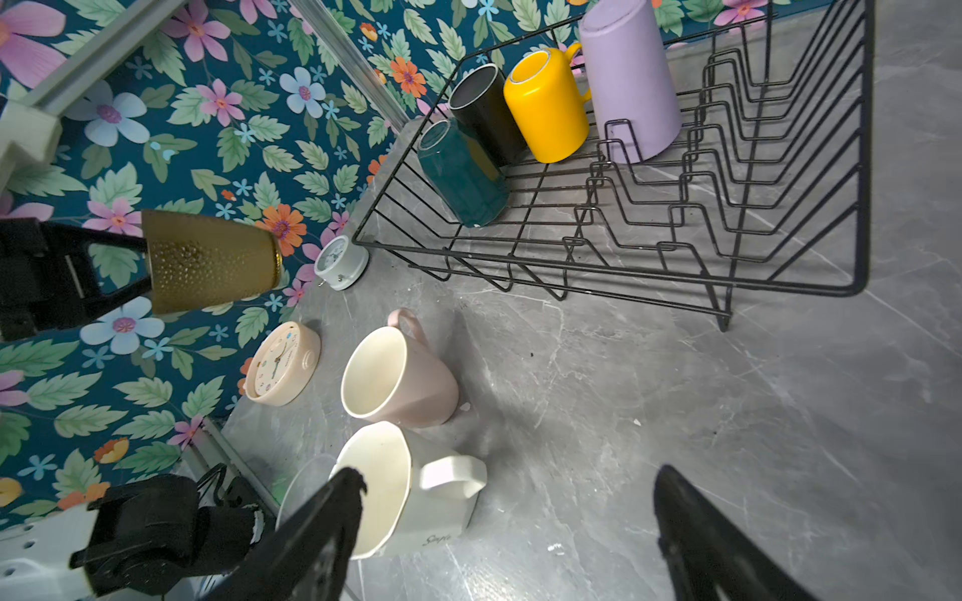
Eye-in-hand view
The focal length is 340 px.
Please indicate whether the robot's gripper is to the left or right of the pale pink mug at (399, 386) in the image.
right
The black mug at (479, 107) is the target. Does the pale pink mug at (399, 386) need to go farther from the camera or closer to it to reach it? Answer with one word.
farther
Does the gripper move away from the black mug at (479, 107) when it travels right? True or false?
true
Gripper needs to line up with the dark green mug at (459, 168). Right or left?
left
Which vertical direction in the image leads the gripper away from the black mug at (479, 107)?
down
